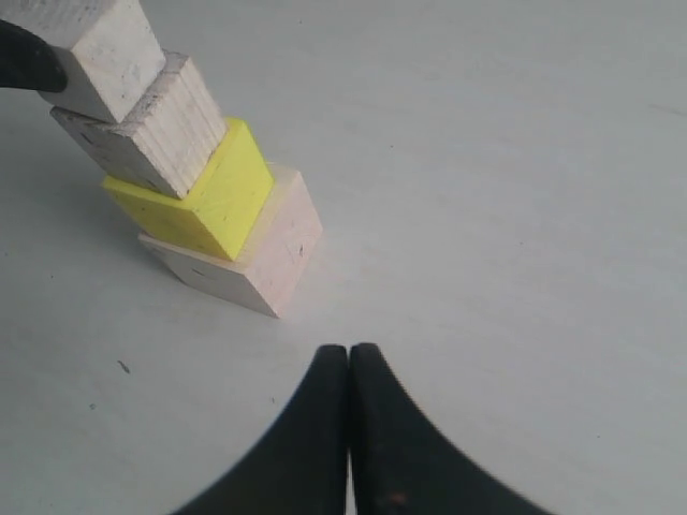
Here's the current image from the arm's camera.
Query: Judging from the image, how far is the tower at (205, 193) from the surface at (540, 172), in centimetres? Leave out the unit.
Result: 26.1
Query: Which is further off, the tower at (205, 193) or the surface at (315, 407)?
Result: tower at (205, 193)
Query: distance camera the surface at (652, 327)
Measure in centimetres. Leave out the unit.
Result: 33.9
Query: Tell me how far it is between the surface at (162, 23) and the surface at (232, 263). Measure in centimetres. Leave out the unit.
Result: 37.5
